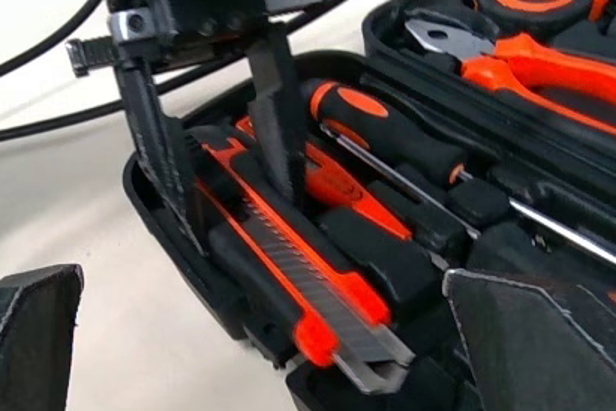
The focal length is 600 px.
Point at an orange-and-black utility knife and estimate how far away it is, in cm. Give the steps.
Position in the image: (264, 240)
Endpoints: (251, 297), (321, 235)
Apparent size = √((321 − 251)² + (297 − 235)²) = 94 px
Real size ≈ 3.4 cm
Depth = focal length × real size ÷ apparent size = 600 × 3.4 ÷ 94 = 21.7 cm
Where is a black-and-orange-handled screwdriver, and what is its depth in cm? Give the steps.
Position in the image: (343, 108)
Endpoints: (369, 151), (395, 108)
Apparent size = √((395 − 369)² + (151 − 108)²) = 50 px
Real size ≈ 2.2 cm
Depth = focal length × real size ÷ apparent size = 600 × 2.2 ÷ 50 = 26.4 cm
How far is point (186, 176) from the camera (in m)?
0.224
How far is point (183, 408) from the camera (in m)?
0.219
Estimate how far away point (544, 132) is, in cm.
24.0
